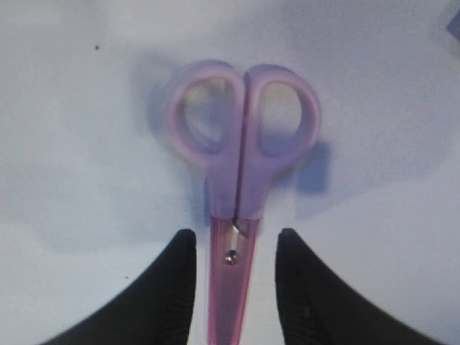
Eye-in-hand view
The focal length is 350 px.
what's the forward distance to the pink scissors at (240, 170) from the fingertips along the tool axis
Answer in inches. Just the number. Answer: 0.7
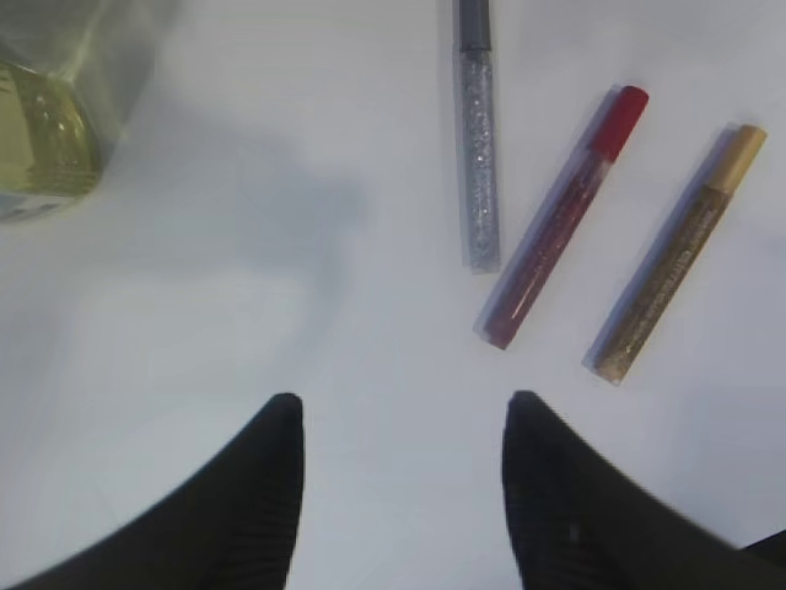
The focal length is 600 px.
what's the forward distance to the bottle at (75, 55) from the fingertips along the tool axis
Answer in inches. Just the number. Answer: 7.6
